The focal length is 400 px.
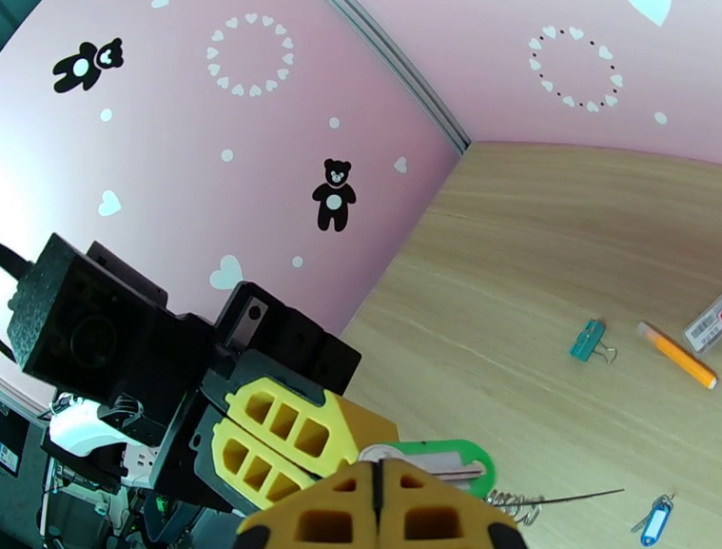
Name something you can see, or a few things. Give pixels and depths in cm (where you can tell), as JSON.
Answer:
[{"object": "green key", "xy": [450, 456]}, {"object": "teal binder clip", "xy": [588, 343], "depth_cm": 43.4}, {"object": "orange pen", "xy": [676, 354], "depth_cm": 33.5}]

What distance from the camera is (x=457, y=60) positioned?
710 millimetres

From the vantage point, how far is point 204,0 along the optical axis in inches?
23.43

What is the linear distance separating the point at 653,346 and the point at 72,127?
0.956m

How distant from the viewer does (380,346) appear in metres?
0.708

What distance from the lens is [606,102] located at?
0.521 m

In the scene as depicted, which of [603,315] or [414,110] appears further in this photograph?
[414,110]

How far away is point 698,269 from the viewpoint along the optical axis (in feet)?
1.201

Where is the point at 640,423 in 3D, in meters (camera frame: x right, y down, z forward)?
(0.311, 0.166, 0.335)

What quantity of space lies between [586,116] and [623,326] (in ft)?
1.289

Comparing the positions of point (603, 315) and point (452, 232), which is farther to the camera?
point (452, 232)

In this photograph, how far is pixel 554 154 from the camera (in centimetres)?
67.4

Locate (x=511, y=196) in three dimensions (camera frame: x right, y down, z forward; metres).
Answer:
(0.276, -0.144, 0.693)

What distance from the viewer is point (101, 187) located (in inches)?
23.14

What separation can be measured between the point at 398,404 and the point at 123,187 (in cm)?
60.6

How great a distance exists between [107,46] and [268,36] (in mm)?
333

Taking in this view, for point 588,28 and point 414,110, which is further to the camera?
point 414,110

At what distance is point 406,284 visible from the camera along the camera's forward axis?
75.3cm
